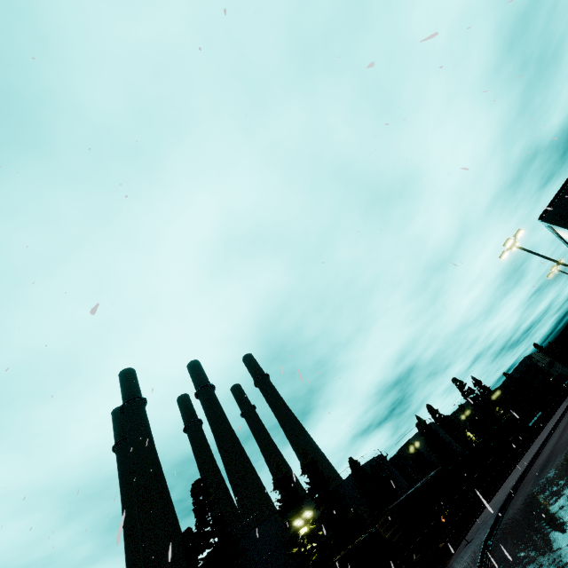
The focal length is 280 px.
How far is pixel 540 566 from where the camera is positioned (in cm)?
958

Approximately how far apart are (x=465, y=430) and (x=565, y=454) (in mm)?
45353

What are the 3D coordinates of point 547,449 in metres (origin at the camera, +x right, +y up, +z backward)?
(26.52, -16.68, -28.62)

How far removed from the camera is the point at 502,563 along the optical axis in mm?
13062

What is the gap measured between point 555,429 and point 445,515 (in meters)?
24.9

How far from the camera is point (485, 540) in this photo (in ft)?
59.5

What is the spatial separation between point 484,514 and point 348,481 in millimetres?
26227

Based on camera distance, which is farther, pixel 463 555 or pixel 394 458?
pixel 394 458

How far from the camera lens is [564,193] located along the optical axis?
51.5 feet

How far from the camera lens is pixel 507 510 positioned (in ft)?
70.0

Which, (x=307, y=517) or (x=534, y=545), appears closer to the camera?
(x=534, y=545)

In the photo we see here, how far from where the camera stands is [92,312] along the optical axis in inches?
39.3

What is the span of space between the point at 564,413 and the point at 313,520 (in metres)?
40.9

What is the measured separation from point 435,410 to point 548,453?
182ft

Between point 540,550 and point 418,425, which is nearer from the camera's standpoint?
point 540,550

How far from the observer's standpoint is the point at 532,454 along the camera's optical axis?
31469 mm

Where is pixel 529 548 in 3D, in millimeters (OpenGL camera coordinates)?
(10126, -10931, -11719)

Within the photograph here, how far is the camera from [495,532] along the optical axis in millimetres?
18672

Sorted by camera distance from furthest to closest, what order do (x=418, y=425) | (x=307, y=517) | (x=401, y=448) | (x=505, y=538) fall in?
(x=401, y=448)
(x=418, y=425)
(x=307, y=517)
(x=505, y=538)

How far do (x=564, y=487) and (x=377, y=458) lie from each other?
4374 centimetres

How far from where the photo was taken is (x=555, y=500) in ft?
45.7

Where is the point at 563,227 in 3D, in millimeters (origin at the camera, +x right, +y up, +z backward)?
(15241, 3077, -15508)

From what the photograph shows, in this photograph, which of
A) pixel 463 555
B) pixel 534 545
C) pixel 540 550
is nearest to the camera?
pixel 540 550
